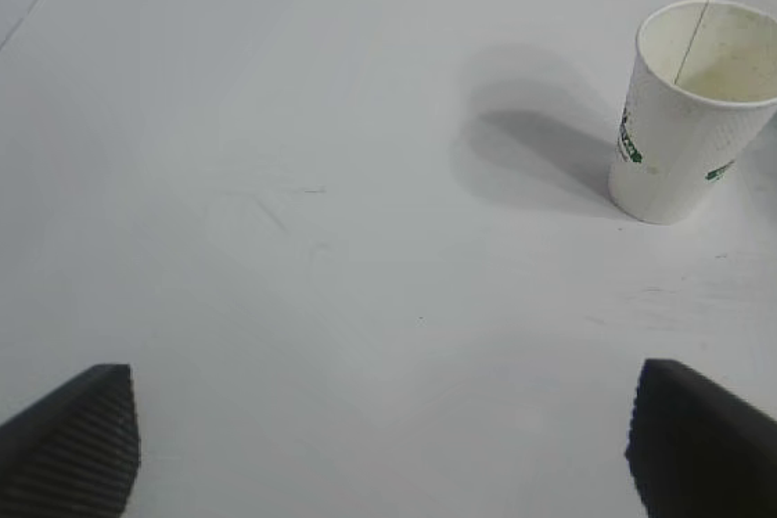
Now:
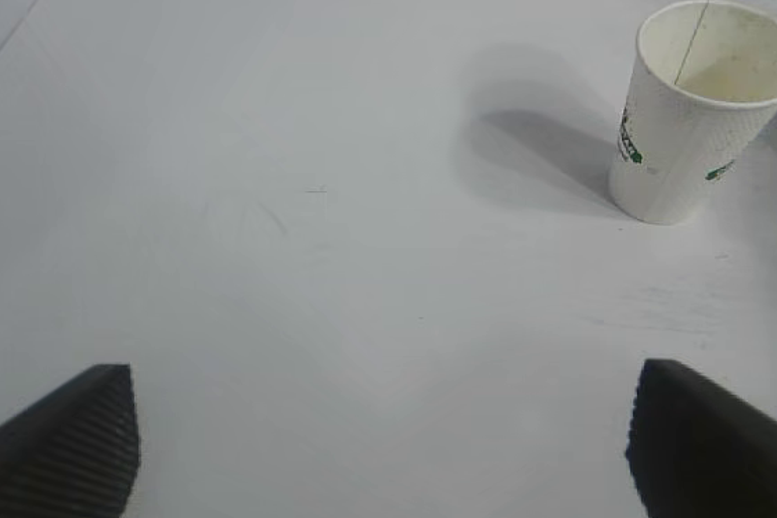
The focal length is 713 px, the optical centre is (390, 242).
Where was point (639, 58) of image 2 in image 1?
[638, 58]
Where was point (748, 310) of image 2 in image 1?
[749, 310]
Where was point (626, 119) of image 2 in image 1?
[626, 119]
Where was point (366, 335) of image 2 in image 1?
[365, 336]
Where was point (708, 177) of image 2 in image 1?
[708, 177]
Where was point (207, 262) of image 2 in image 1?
[206, 262]
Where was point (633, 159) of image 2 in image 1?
[633, 159]
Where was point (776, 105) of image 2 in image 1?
[776, 105]
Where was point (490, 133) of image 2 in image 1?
[491, 133]
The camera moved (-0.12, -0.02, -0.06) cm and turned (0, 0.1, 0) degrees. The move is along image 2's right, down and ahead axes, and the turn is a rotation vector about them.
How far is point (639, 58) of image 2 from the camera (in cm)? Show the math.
Same point in image 1: (638, 58)
Lens distortion: small
With the camera's turn undone = (638, 58) rotated by (0, -0.1, 0) degrees = (637, 58)
Shift in x = 637 - 639 = -2 px, too small to triangulate
Estimated depth ≈ 38.3 cm
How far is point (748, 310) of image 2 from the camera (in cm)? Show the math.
Same point in image 1: (749, 310)
Lens distortion: small
With the camera's turn undone = (749, 310) rotated by (0, -0.1, 0) degrees = (747, 310)
Shift in x = 747 - 748 = -1 px, too small to triangulate
Estimated depth ≈ 42.2 cm
